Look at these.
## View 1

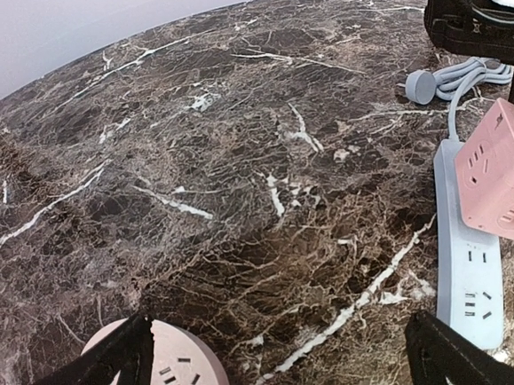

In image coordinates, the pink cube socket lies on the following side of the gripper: right.
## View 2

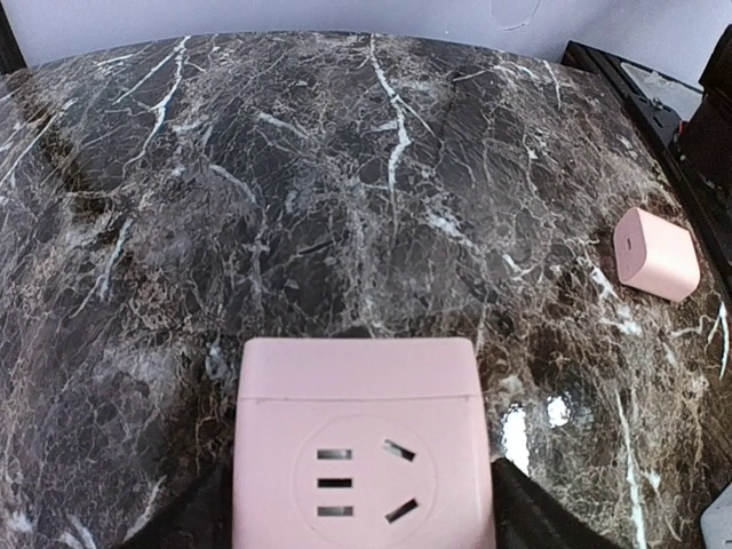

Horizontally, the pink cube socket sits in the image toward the right.
